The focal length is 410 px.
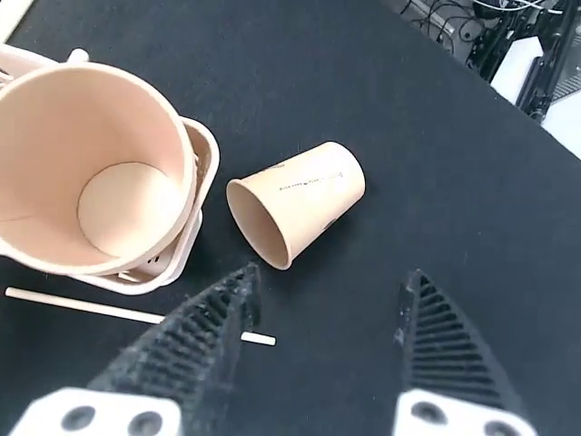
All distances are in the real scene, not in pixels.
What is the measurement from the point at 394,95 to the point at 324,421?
28.5cm

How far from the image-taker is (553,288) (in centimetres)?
38.9

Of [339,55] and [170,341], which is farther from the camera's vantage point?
[339,55]

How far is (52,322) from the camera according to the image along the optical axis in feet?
0.947

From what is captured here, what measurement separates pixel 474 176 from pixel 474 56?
1.101 metres

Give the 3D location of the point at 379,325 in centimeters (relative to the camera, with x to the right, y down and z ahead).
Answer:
(7.8, 9.3, 34.3)

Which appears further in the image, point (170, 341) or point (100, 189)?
point (100, 189)

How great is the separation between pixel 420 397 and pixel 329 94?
1.053ft

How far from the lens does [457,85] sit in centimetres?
39.8

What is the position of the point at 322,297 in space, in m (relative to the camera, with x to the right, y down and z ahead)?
(0.030, 0.069, 0.335)

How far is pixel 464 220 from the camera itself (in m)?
0.378

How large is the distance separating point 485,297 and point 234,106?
0.910ft

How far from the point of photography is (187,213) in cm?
16.6

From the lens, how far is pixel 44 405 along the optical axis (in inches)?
2.94

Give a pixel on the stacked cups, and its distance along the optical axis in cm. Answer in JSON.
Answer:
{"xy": [91, 173], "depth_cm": 21.6}

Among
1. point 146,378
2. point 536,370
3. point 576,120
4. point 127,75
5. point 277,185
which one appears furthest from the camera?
point 576,120

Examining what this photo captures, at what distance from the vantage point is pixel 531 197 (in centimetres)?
39.8

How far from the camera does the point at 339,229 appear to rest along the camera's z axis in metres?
0.348
